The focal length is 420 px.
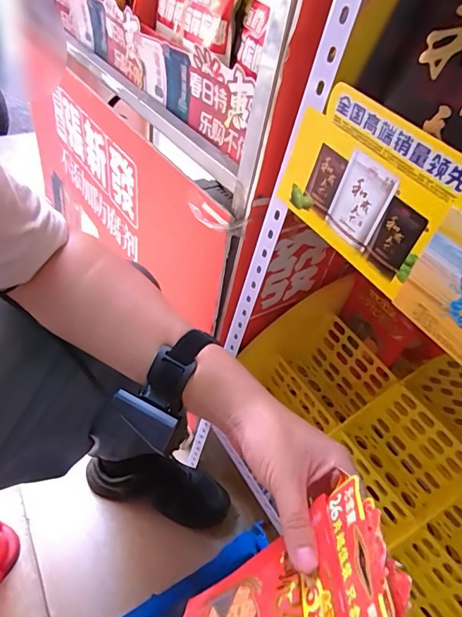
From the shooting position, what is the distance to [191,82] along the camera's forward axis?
518 mm

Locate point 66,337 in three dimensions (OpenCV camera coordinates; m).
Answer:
(-0.160, 0.028, 0.400)

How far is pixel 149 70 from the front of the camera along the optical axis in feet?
1.90

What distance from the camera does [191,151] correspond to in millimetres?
525

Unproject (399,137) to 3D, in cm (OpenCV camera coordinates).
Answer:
(11.6, -11.8, 29.6)

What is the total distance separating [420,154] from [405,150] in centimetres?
1.2

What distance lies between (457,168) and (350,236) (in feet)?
0.34

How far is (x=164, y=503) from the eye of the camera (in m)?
0.79

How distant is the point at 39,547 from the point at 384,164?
0.84 m

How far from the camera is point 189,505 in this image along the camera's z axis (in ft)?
2.57

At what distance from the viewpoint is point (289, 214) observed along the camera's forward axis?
1.651ft

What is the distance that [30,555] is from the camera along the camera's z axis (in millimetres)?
740

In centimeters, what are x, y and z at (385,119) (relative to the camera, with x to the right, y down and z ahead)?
(10.8, -13.3, 30.2)

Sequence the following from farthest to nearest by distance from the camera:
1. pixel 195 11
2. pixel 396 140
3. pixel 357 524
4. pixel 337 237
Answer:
pixel 195 11
pixel 337 237
pixel 396 140
pixel 357 524

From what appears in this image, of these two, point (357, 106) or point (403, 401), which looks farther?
point (403, 401)

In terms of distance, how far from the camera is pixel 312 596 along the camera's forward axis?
0.29 m

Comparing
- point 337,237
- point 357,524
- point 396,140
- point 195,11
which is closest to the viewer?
point 357,524

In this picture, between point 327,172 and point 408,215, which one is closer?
point 408,215

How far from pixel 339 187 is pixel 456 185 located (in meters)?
0.10

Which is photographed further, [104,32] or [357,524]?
[104,32]

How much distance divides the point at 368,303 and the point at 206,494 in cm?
46.5

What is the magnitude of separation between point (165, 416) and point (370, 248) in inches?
8.77

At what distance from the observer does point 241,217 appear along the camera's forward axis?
0.48 meters
